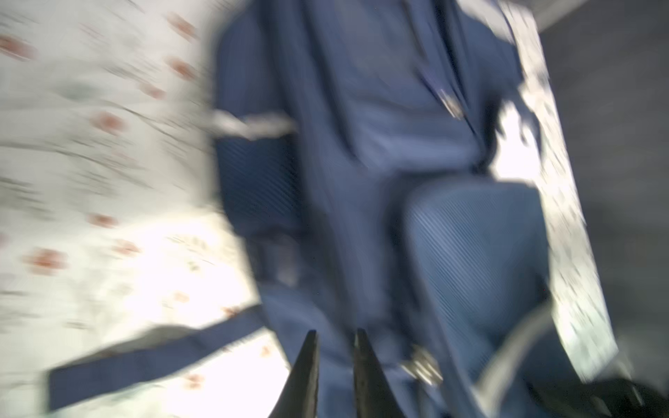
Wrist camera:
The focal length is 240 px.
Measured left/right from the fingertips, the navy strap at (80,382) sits 18 cm left.
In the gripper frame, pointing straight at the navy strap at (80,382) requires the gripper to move down.
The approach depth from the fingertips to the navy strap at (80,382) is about 4 cm.
